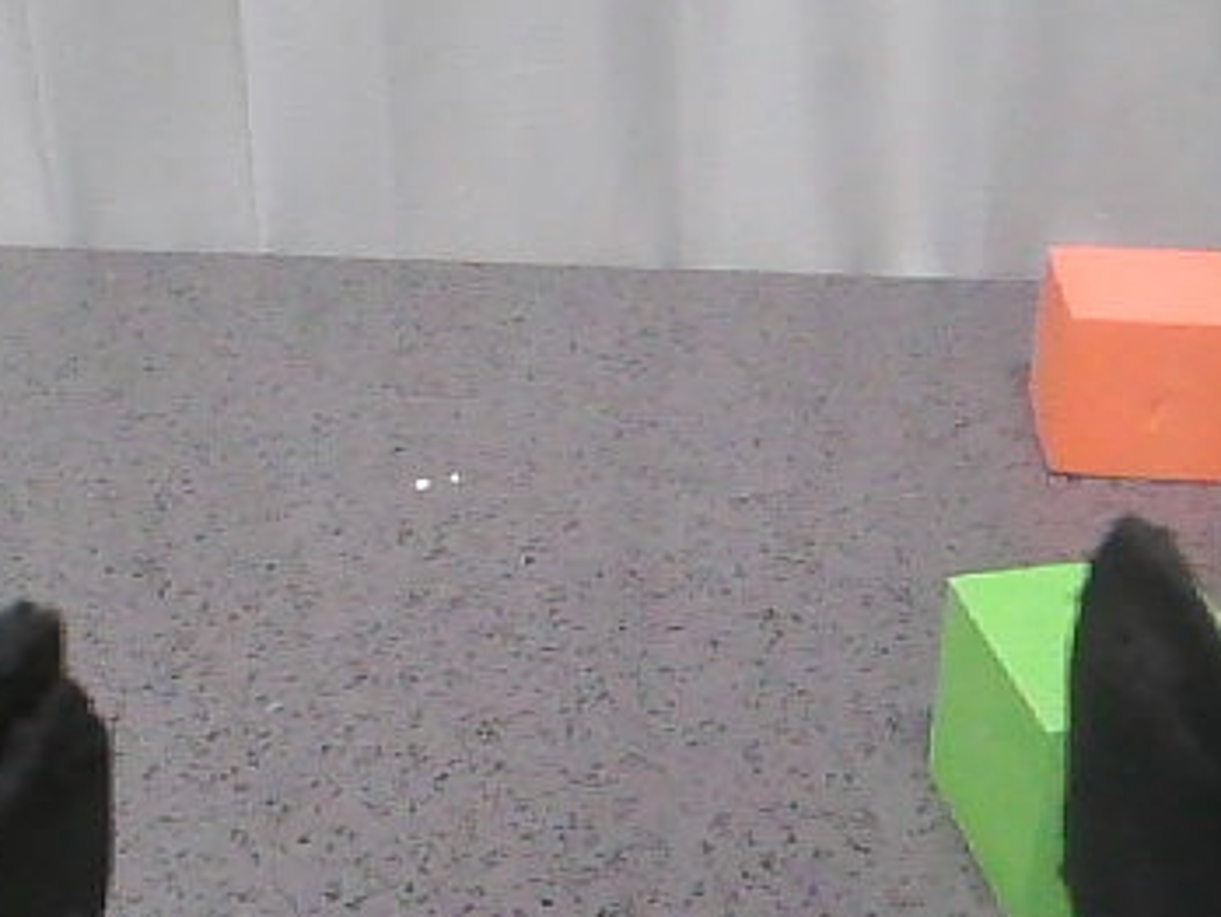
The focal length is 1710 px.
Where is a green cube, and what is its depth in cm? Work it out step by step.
Location: (1005, 656)
Edges: (999, 896), (1012, 571)
Apparent size = √((1012 - 999)² + (896 - 571)²) = 325 px
Physical size ≈ 7.8 cm
Depth = focal length · physical size / apparent size = 1710 · 7.8 / 325 = 41.0 cm
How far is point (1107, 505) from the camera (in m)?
0.57
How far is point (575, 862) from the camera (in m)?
0.43
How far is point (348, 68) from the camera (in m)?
0.71
